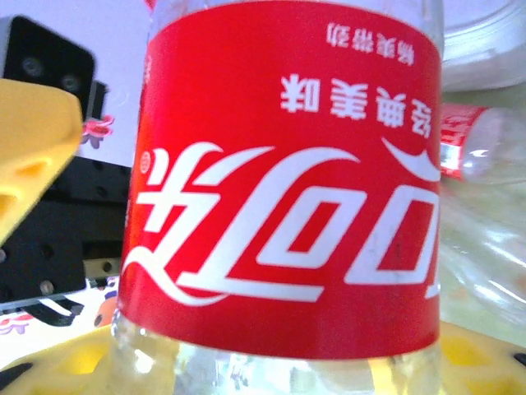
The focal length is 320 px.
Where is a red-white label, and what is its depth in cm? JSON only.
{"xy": [282, 220], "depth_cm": 5.7}
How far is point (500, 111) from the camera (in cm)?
24.6
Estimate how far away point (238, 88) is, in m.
0.06
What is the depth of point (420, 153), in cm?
6.6
